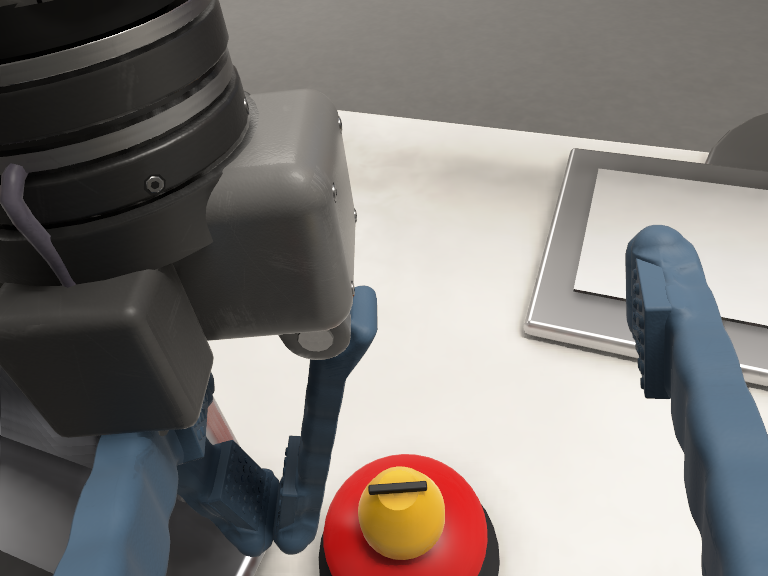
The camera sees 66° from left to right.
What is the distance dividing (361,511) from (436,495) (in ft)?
0.126

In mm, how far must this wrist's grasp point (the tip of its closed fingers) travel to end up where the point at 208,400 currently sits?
65

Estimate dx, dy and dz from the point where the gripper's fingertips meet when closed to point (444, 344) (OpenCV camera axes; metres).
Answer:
(0.039, 0.035, 0.274)

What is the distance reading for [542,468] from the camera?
0.376 metres

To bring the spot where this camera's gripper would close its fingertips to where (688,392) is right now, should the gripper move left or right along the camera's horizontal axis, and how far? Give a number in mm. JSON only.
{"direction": "right", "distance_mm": 50}

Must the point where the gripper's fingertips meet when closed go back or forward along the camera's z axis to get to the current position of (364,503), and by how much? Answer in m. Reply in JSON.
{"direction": "forward", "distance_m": 0.115}

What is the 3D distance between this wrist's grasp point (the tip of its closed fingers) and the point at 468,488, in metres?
0.185

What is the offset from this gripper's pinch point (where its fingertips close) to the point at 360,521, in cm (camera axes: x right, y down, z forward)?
(-1.8, 10.9, 11.8)

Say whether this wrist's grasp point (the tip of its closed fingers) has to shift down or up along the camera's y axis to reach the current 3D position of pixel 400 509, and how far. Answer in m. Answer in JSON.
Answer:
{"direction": "down", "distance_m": 0.096}

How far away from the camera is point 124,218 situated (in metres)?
0.106

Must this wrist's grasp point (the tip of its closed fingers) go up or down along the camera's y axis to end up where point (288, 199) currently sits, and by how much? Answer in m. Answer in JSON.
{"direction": "up", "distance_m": 0.025}

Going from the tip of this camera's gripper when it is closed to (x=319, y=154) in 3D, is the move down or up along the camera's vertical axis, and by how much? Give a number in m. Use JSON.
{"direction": "up", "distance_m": 0.035}

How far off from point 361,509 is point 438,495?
0.129 feet

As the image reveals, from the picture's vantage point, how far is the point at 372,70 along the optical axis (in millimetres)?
2309

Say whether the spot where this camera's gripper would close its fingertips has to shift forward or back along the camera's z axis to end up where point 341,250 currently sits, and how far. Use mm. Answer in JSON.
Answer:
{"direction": "back", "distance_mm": 48}

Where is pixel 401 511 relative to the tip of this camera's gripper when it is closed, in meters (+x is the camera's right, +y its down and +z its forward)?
(0.001, 0.097, 0.099)

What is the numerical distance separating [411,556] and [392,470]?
0.042 m

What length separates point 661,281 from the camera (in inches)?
5.49

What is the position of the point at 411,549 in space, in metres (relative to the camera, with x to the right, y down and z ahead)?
(0.013, 0.125, 0.283)

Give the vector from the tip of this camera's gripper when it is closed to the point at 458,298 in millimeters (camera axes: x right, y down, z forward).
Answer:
(54, 1, 305)
